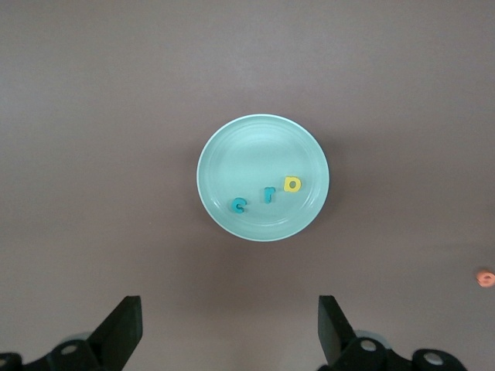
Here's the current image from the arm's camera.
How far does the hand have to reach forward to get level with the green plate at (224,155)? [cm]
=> 30.3 centimetres
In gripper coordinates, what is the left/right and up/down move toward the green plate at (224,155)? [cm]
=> 2.9 centimetres left; 8.7 centimetres up
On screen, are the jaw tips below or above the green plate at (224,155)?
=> below
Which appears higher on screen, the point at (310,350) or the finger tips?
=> the finger tips
